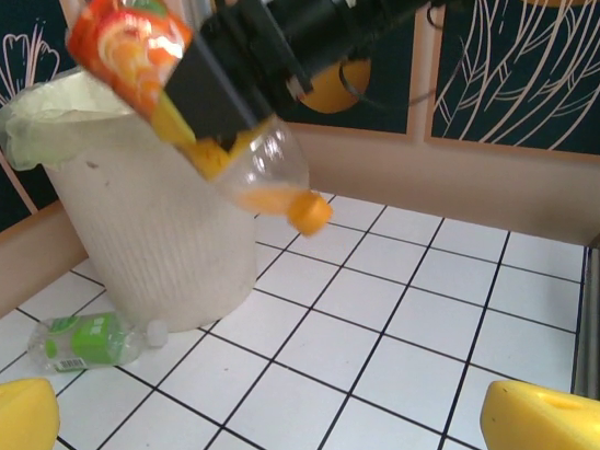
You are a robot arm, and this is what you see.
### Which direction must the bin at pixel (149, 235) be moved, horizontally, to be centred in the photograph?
Right.

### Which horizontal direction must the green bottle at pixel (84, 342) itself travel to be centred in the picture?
Right.

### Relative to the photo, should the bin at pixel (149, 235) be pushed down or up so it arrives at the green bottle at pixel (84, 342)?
Down.

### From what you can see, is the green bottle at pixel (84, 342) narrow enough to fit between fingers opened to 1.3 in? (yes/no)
No.

